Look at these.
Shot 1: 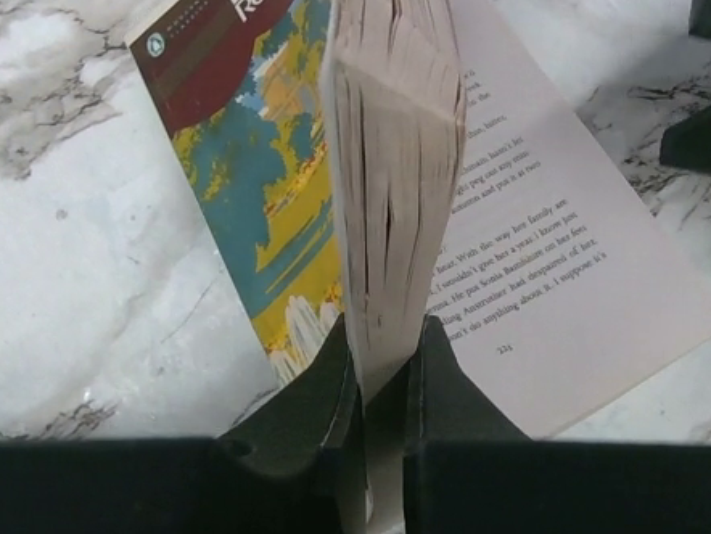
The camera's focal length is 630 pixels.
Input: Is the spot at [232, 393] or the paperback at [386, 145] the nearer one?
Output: The nearer one is the paperback at [386, 145].
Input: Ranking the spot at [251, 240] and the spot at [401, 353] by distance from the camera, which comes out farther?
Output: The spot at [251, 240] is farther.
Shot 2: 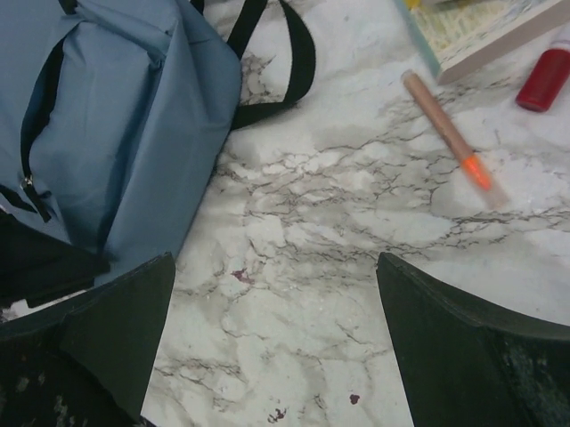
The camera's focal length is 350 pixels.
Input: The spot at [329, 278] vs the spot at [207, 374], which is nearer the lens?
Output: The spot at [329, 278], I think.
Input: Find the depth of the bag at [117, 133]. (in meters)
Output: 0.321 m.
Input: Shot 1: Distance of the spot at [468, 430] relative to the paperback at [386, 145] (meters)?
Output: Just about 0.050 m.
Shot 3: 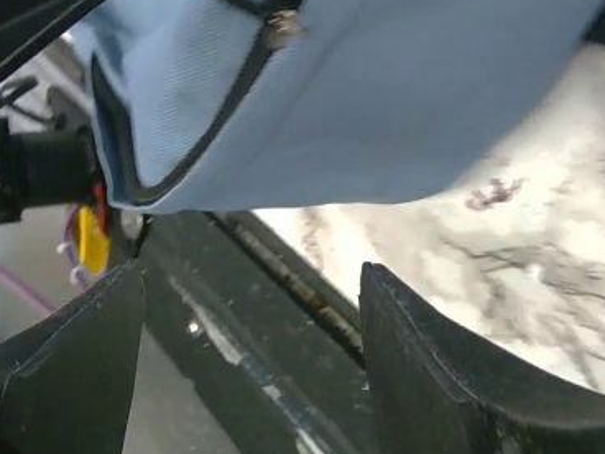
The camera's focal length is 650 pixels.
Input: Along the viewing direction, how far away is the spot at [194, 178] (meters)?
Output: 0.194 m.
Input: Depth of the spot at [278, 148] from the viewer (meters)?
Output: I'd say 0.196 m.
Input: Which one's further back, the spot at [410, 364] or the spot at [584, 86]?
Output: I'd go with the spot at [584, 86].
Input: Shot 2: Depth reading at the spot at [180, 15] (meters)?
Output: Depth: 0.288 m.
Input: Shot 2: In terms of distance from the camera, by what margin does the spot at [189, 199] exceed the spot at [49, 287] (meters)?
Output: About 0.067 m.
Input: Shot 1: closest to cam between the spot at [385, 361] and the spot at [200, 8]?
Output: The spot at [385, 361] is closest.
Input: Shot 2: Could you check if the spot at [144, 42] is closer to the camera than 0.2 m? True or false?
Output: False.
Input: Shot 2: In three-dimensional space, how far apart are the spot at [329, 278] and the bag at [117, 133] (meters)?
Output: Around 0.235 m, point to point.
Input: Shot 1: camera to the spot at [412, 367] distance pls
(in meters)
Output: Its depth is about 0.110 m.
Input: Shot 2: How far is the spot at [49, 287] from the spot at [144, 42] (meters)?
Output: That's roughly 0.223 m.
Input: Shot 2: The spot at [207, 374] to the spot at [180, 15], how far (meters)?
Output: ~0.344 m
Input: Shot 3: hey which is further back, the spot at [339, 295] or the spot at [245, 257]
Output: The more distant is the spot at [245, 257].
